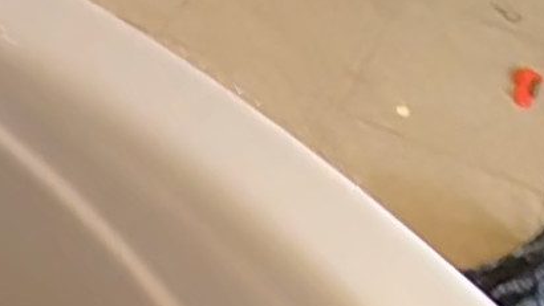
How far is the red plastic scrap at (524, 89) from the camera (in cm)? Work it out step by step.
Endpoints: (526, 67), (526, 107)
True size ≈ 5.9 cm
Size in pixels = 107 - 67 = 40 px
Focal length ≈ 810 px
Depth = focal length · true size / size in pixels = 810 · 5.9 / 40 = 119.5 cm
